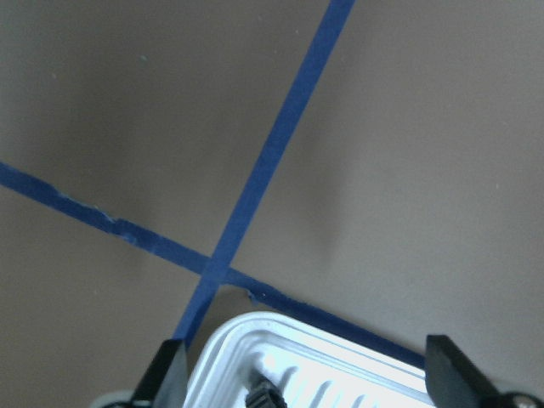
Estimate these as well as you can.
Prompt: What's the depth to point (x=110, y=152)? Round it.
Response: 18 centimeters.

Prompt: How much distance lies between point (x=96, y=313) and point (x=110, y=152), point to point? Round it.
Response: 8 centimeters.

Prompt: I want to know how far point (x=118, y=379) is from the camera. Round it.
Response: 20 centimeters.

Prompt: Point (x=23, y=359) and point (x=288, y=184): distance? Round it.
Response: 16 centimeters.

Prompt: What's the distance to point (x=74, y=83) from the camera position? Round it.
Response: 18 centimeters.

